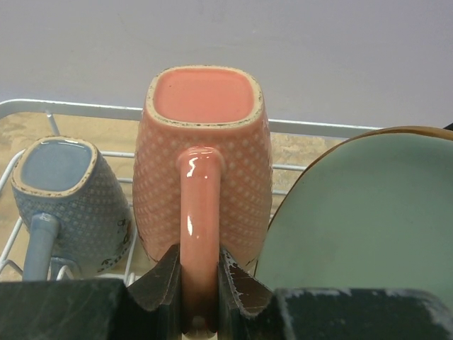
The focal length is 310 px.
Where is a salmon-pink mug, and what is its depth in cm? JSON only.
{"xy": [202, 177], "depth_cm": 11.5}
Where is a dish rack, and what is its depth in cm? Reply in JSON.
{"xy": [50, 108], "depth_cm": 19.8}
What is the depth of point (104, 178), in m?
0.179
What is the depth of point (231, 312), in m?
0.067
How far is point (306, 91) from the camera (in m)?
0.318
